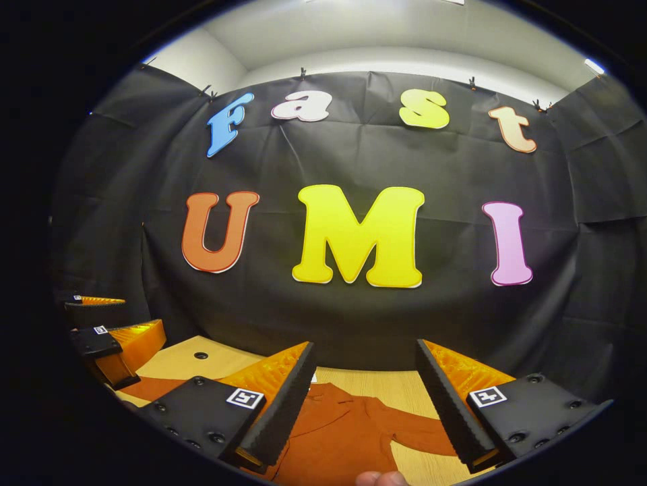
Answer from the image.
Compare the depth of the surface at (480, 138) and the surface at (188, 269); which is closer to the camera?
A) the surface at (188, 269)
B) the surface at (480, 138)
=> B)
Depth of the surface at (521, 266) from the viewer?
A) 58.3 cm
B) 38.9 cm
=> B)
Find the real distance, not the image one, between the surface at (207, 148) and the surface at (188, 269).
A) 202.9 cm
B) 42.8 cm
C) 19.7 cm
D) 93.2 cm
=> B)
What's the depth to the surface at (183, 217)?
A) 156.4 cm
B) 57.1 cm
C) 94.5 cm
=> B)
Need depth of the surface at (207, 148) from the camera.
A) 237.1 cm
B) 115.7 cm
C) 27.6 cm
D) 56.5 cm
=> D)
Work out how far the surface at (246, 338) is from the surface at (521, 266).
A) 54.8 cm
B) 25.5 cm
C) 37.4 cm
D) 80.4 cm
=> D)
